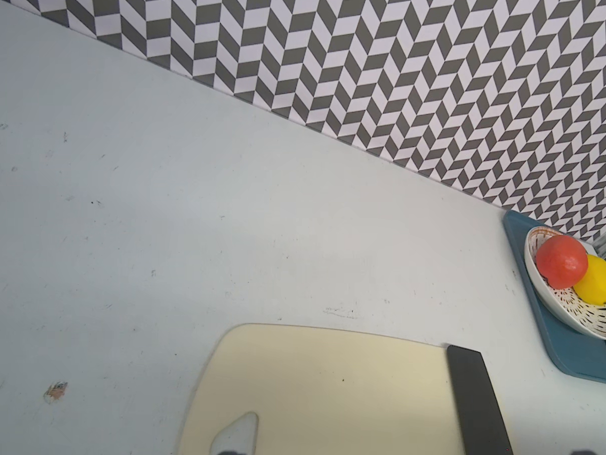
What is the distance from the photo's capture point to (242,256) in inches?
13.80

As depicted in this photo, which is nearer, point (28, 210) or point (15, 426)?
point (15, 426)

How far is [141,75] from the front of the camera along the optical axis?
483mm

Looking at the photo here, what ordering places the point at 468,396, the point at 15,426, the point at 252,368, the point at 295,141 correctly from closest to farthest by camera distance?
1. the point at 15,426
2. the point at 252,368
3. the point at 468,396
4. the point at 295,141

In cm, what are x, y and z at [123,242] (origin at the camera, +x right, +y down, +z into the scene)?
(-14.5, 1.4, 32.2)

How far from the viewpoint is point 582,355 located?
412 millimetres

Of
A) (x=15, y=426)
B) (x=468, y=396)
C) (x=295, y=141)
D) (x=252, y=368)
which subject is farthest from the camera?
(x=295, y=141)

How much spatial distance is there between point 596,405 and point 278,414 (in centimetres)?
43.5

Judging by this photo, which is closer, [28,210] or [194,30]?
[28,210]

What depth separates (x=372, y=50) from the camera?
1.528 ft

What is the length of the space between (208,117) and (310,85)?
145 mm

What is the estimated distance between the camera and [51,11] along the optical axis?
47.8cm

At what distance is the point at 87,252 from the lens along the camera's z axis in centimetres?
30.7

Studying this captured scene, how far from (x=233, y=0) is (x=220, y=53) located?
2.49 inches

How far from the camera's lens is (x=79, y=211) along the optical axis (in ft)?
1.08

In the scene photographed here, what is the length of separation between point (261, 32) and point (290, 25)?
0.04 metres

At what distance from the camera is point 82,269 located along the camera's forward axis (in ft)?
0.97

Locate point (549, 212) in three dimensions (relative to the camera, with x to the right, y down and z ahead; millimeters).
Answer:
(519, -32, 626)

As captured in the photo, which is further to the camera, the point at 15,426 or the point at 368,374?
the point at 368,374

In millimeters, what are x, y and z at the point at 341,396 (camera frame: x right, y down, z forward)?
(35, 139, 286)

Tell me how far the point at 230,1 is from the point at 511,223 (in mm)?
556

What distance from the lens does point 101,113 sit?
41.5cm

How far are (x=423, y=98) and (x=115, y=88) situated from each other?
395 mm
